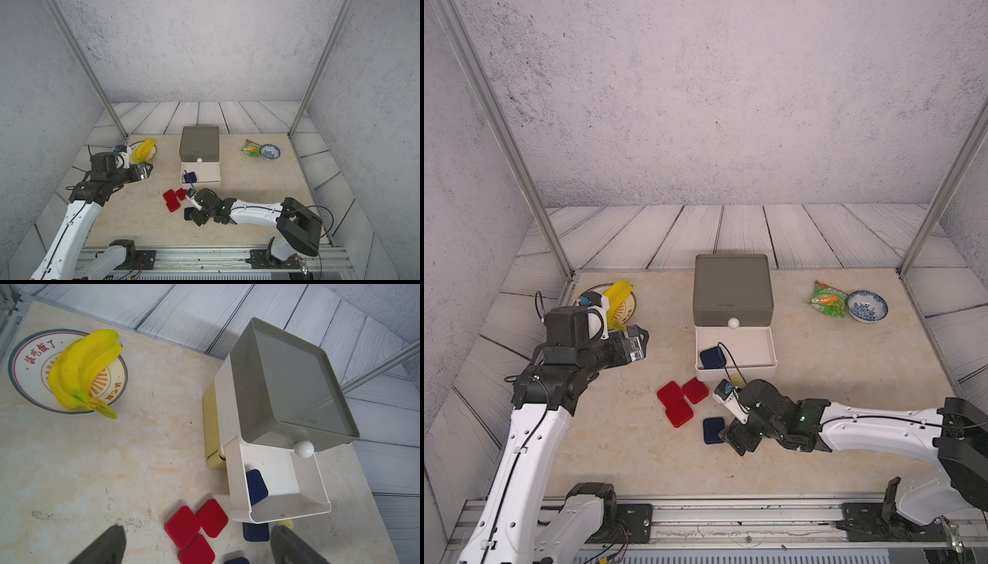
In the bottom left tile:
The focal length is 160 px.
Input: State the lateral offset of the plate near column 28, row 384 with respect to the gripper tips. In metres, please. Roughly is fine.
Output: 0.31 metres to the left
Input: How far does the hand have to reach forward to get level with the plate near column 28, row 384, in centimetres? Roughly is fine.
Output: 25 centimetres
